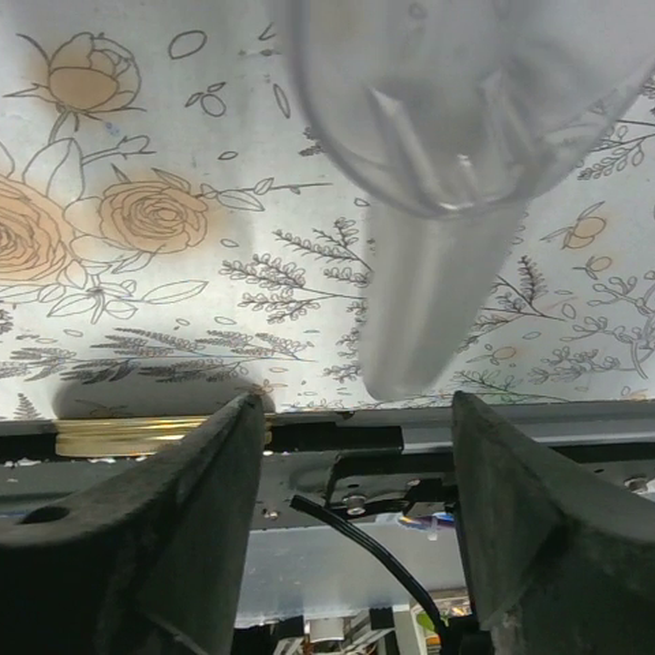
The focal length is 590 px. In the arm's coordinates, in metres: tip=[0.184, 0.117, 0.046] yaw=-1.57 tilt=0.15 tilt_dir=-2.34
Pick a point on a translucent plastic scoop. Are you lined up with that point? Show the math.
Translucent plastic scoop: at (463, 94)
Where the gripper would land: (339, 268)
Error right in the picture ≈ 0.029 m
Error up in the picture ≈ 0.056 m
Picture right, in the arm's axes = (cos(yaw), sin(yaw)) = (cos(-1.57), sin(-1.57)) = (0.001, -1.000)
Picture up, in the arm's axes = (-sin(yaw), cos(yaw)) = (1.000, 0.001)
Move = error right × picture right + error up × picture up = 0.029 × (0.001, -1.000) + 0.056 × (1.000, 0.001) = (0.056, -0.029) m
New position = tip + move = (0.184, 0.117) + (0.056, -0.029) = (0.240, 0.088) m
Distance to move = √(0.056² + (-0.029)²) = 0.063 m
Lined up (within 0.02 m)? 0.063 ≥ 0.02, so no
